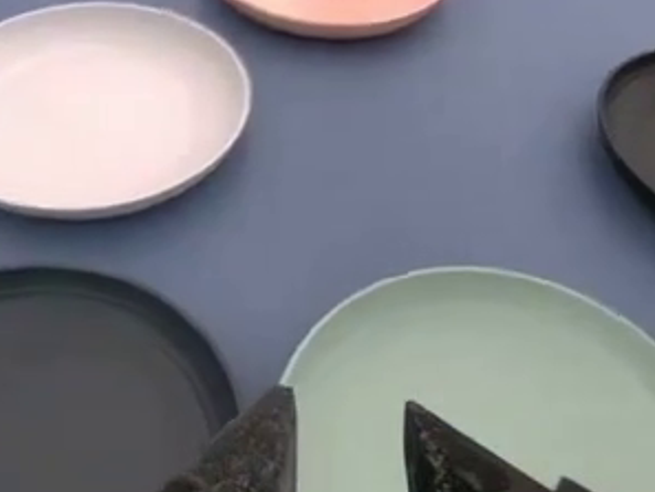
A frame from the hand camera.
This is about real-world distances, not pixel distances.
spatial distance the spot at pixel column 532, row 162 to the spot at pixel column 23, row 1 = 0.374 metres
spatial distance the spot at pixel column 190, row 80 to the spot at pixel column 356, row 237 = 0.157 metres
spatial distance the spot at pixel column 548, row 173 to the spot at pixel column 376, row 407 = 0.206 metres
